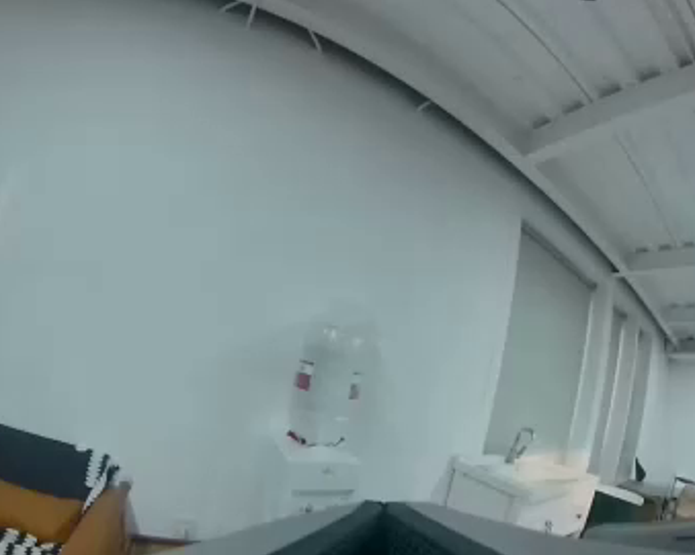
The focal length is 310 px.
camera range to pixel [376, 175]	1615 millimetres.
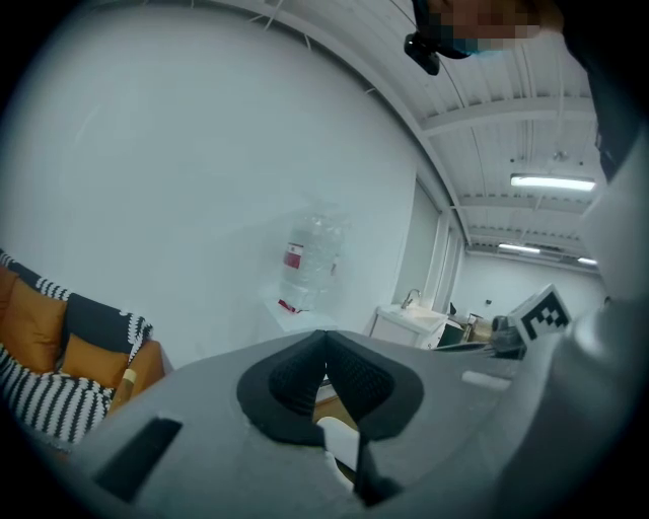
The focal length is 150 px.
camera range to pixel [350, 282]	1117 millimetres.
